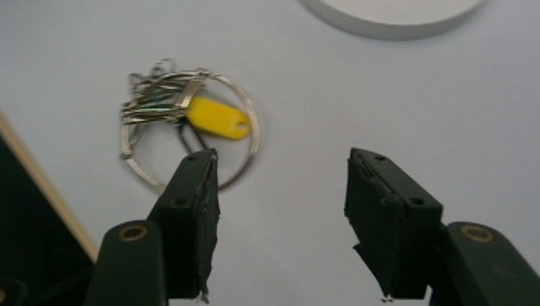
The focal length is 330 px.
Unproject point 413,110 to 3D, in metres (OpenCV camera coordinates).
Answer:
(0.100, -0.029, 0.236)

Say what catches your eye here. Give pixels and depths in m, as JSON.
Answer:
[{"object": "yellow tag", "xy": [216, 117], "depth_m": 0.226}]

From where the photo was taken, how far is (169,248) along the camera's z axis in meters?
0.072

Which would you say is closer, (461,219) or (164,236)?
(164,236)

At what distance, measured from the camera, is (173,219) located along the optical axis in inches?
2.80

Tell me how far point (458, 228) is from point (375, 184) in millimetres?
20

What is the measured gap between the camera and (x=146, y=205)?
0.696 ft

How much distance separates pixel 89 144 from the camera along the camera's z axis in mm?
230

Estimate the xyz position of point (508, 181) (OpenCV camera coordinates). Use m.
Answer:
(0.151, 0.018, 0.216)

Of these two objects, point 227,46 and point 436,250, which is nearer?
point 436,250

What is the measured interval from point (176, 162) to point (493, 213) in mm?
203

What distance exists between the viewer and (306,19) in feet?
0.883

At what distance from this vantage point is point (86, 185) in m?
0.218

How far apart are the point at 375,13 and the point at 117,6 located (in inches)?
8.38

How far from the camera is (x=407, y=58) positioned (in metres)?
0.253

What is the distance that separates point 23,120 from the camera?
0.781 ft

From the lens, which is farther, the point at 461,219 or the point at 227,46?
the point at 227,46

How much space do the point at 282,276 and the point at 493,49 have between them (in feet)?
0.742
